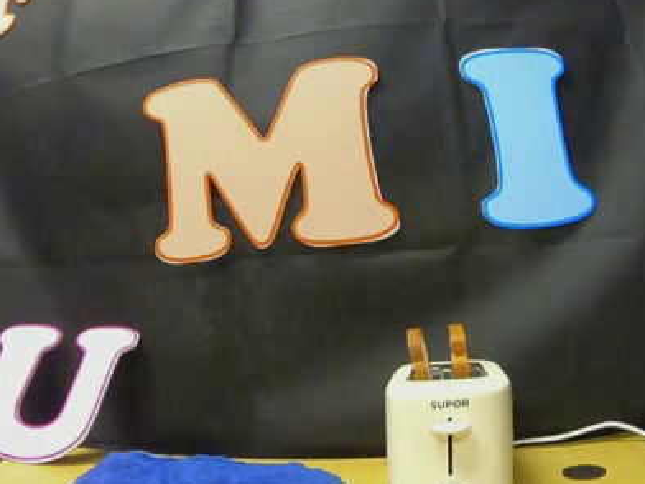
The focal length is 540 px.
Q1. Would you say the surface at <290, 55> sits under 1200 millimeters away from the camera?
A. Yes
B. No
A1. A.

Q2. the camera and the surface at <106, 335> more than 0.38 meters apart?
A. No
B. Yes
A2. B.

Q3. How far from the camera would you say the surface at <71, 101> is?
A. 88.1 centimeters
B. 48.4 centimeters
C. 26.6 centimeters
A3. A.

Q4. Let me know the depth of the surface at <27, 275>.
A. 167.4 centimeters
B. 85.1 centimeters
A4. B.

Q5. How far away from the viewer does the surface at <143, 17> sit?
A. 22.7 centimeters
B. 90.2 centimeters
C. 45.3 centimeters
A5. B.

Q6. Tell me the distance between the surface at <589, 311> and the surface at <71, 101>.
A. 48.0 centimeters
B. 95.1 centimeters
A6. B.

